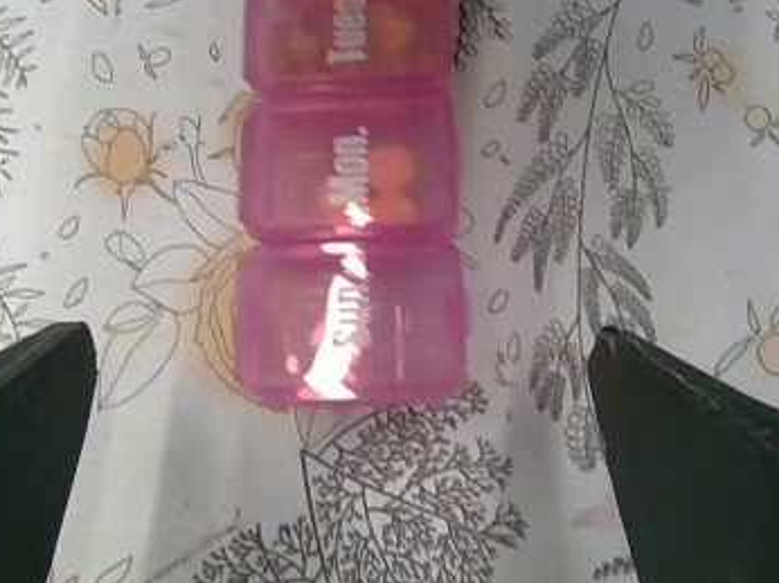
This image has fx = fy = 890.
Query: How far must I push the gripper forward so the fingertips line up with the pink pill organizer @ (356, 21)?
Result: 5.7 centimeters
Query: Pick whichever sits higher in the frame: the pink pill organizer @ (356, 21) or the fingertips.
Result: the pink pill organizer @ (356, 21)
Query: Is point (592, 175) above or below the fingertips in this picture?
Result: above
